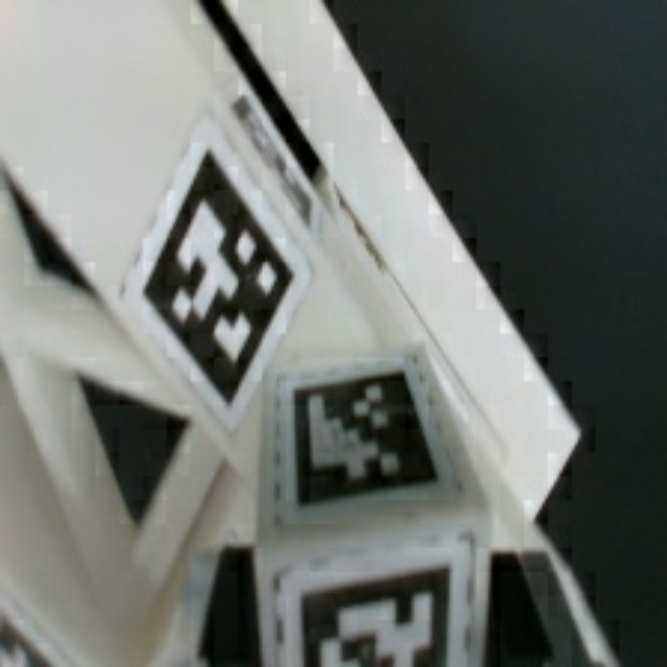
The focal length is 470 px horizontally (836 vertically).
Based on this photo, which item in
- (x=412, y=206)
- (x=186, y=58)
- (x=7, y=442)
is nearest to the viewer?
(x=186, y=58)

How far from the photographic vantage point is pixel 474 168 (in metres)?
0.186

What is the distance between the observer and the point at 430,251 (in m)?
0.167

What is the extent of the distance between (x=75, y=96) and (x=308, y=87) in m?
0.082

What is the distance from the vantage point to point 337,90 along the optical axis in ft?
0.506

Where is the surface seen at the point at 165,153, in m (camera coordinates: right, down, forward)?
(-0.031, -0.018, 0.085)

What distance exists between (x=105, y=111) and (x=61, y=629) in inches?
2.51

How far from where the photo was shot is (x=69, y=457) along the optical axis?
10.5 cm

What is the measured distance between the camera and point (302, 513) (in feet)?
0.213

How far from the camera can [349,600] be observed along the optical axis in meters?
0.064

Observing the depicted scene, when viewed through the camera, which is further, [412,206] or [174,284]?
[412,206]

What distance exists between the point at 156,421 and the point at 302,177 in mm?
115

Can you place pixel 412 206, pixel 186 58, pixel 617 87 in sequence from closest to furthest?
pixel 186 58
pixel 412 206
pixel 617 87

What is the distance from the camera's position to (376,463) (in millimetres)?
70

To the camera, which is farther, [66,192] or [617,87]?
[617,87]

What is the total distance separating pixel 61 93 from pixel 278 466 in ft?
0.174

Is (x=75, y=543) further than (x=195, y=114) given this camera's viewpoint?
Yes

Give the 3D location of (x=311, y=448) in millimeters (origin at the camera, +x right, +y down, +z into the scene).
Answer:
(-4, 10, 72)

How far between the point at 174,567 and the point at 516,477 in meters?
0.134

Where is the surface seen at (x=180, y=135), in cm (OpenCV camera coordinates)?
(-2.8, -1.9, 8.4)

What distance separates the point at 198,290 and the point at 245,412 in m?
0.017

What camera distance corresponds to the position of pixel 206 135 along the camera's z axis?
0.277 feet

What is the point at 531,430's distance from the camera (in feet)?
0.604
